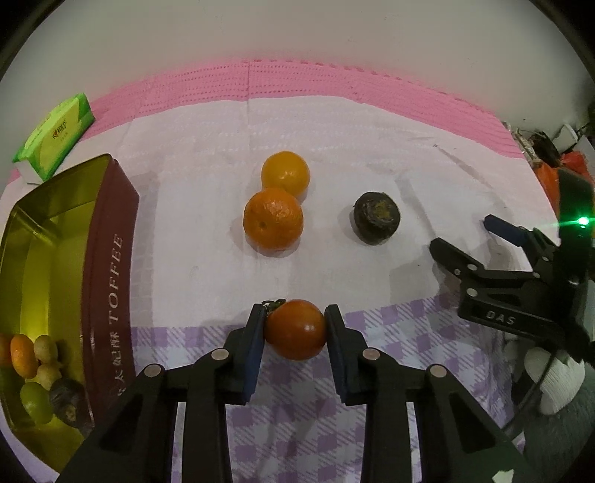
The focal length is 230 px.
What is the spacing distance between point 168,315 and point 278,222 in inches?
3.59

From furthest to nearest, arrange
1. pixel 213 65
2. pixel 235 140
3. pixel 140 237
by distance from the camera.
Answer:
pixel 213 65, pixel 235 140, pixel 140 237

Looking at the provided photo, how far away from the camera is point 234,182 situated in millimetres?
171

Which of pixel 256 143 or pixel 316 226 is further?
pixel 256 143

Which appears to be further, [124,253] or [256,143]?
[256,143]

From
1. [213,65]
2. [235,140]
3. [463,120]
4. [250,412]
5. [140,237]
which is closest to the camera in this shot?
[250,412]

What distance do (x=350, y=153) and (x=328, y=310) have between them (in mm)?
155

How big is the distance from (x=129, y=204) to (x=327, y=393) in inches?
7.57

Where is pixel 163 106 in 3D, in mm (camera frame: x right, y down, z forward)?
(-170, -187, 213)

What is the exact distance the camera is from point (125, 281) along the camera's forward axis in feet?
0.409

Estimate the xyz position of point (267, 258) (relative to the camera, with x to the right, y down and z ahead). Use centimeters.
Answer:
(-1.8, 0.4, 14.9)

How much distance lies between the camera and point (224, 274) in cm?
14.2

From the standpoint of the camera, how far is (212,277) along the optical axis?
5.50 inches

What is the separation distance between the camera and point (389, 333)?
13.7 centimetres

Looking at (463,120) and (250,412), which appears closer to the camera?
(250,412)

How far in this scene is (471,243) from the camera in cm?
17.6

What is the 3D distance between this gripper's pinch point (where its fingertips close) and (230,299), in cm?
4.1

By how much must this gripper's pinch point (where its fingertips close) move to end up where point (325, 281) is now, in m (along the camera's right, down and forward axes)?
(0.019, -0.016, 0.017)

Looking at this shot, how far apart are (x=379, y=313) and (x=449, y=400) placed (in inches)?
3.75

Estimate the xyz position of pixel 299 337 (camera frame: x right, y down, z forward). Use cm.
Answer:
(0.2, 3.9, 9.9)

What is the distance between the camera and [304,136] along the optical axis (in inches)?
7.94

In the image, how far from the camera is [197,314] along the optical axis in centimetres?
12.9

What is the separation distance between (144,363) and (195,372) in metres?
0.083

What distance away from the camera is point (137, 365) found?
109 millimetres

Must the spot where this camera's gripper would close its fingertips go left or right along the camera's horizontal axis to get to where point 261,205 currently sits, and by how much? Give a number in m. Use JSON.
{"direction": "left", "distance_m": 0.019}

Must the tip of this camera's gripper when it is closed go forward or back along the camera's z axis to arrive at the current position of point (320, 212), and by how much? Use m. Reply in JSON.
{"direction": "forward", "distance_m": 0.038}

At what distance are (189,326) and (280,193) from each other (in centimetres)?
9.8
